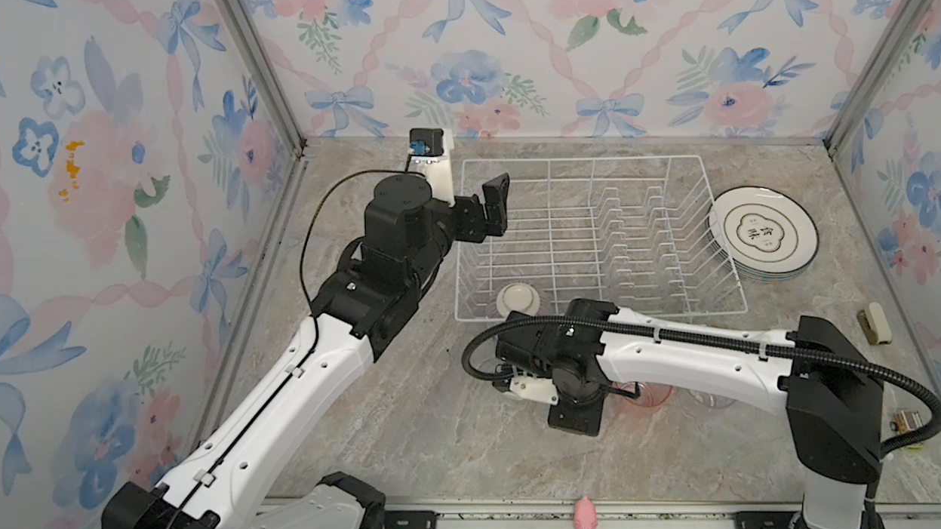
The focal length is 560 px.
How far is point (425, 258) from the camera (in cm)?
59.8
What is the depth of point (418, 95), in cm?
117.5
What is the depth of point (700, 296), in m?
0.993
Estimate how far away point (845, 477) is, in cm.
48.9
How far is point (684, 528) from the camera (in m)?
0.773
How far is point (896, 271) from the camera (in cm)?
106.8
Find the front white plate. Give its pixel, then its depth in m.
(763, 229), 1.048 m
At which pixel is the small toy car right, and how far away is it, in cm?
(905, 423), 82.7 cm
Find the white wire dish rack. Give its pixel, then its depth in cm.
(635, 236), 108.1 cm
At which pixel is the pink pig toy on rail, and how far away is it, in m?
(585, 515), 0.767 m
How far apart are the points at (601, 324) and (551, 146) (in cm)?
69.1
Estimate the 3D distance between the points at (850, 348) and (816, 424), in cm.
9.1
